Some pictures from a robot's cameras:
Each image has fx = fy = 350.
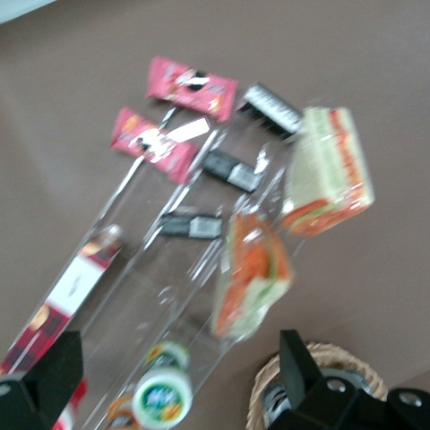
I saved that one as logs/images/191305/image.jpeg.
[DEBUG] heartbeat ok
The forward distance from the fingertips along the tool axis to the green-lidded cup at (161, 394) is 16 cm.
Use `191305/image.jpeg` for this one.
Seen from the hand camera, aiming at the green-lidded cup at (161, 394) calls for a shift down.
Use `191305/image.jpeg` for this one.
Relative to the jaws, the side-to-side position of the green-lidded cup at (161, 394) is 3 cm to the left.
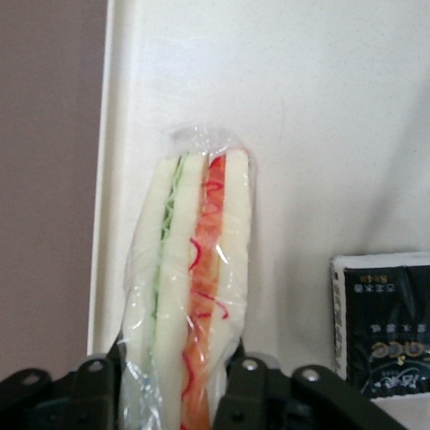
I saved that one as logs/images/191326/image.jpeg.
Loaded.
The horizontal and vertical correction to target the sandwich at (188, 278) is 0 cm to the right and 3 cm up.
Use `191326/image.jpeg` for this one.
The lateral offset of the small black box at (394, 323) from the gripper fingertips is 10 cm to the right.
